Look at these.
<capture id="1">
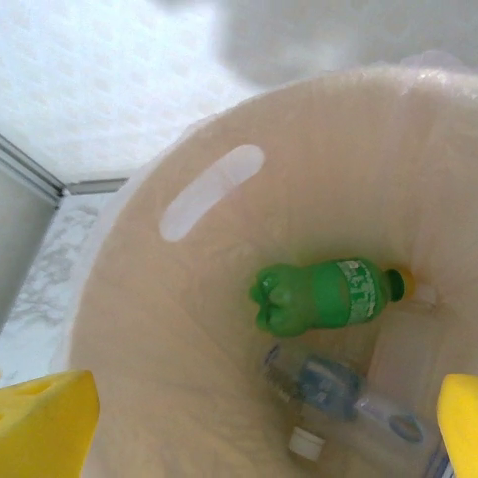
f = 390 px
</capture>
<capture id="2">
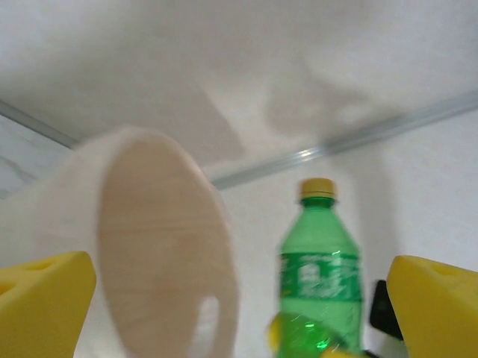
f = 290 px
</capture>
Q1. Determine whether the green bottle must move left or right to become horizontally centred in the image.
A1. Left.

